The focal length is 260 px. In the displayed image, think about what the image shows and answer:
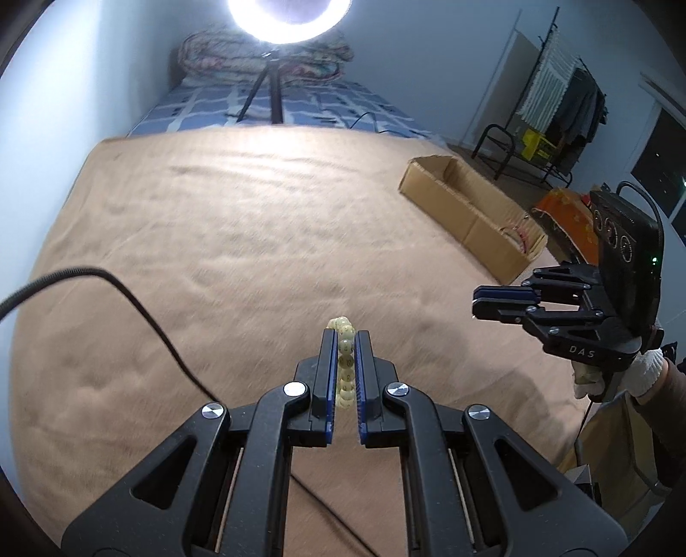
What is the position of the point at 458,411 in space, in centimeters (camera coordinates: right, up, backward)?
(3.7, -4.5, -7.1)

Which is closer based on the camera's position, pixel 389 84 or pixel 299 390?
pixel 299 390

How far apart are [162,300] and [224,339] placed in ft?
0.26

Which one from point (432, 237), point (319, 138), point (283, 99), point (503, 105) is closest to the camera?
point (432, 237)

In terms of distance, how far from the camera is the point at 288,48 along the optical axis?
2.561 feet

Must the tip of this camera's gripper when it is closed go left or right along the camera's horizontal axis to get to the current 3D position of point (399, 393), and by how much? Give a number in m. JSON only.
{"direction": "right", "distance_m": 0.018}

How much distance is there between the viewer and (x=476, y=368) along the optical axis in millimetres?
255

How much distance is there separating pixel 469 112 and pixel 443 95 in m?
0.34

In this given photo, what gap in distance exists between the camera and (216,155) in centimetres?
39.5

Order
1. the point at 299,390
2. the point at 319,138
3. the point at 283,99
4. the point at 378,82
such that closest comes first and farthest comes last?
the point at 299,390 < the point at 319,138 < the point at 283,99 < the point at 378,82

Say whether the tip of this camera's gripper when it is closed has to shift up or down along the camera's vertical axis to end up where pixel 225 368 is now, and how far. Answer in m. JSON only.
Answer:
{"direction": "down", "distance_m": 0.047}

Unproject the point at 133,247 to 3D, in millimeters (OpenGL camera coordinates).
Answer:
(-248, 28, -239)

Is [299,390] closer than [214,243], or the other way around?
[299,390]

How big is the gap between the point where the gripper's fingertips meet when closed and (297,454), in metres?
0.12

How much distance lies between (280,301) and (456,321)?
201 millimetres

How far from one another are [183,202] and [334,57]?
102.2 cm

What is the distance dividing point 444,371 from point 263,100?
883 mm

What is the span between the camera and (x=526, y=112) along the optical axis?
141.3 centimetres

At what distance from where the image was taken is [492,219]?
476 mm

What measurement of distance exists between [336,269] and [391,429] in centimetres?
23.7

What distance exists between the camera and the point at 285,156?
440 mm

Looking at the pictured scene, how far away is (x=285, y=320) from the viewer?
24.2 cm

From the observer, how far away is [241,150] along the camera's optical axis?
0.42 m

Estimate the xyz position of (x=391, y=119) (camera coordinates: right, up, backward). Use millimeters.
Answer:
(176, 561, -857)

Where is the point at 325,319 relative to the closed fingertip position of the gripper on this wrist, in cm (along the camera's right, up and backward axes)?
(-1.8, -1.2, -12.3)

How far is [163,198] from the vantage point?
301 millimetres

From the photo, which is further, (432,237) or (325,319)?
(432,237)
